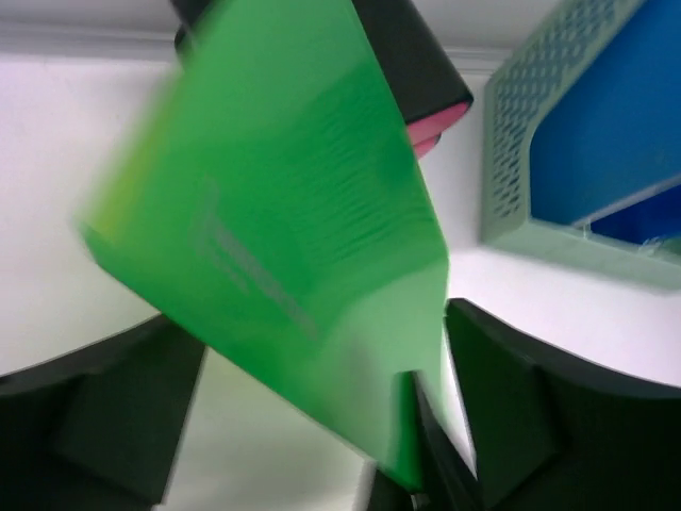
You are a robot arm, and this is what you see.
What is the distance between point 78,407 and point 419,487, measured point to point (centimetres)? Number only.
15.5
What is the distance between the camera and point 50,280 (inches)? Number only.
15.0
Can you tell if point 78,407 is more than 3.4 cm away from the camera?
Yes.
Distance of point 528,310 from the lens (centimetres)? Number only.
51.8
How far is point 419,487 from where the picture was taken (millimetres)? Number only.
184
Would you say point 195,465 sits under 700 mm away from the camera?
Yes.
